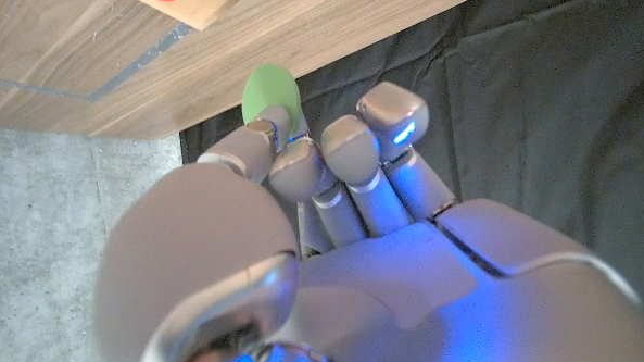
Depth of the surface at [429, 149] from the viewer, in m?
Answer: About 0.482 m.
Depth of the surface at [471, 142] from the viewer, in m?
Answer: About 0.454 m.
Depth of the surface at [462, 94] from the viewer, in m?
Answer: About 0.452 m.
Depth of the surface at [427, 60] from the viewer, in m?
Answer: About 0.468 m.
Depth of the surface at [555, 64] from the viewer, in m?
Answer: About 0.401 m.
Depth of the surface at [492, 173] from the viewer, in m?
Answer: About 0.447 m.
